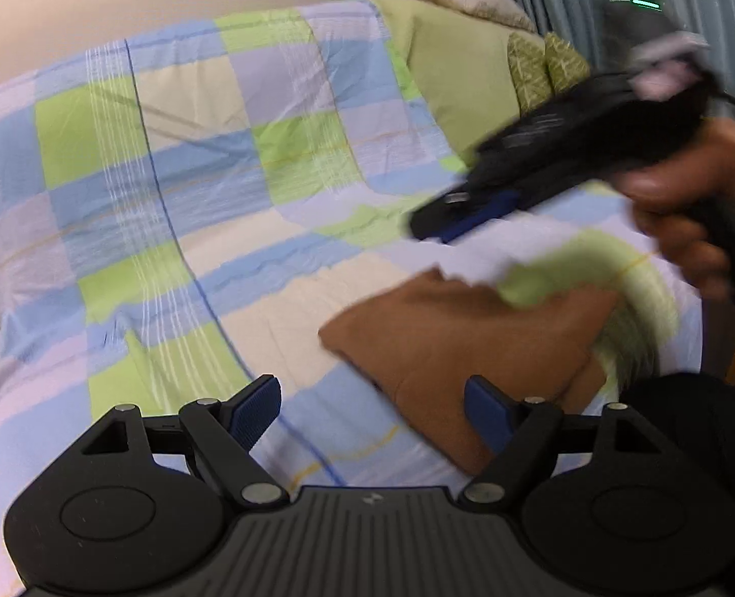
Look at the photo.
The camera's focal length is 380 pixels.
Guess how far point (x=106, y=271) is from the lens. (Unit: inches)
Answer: 18.2
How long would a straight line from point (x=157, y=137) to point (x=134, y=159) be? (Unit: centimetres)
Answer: 4.8
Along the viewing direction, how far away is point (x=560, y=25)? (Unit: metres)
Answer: 1.064
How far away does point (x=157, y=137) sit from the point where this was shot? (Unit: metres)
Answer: 0.470
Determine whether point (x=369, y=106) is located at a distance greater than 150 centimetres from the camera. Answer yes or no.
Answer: No.
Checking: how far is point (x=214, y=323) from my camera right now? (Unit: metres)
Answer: 0.318
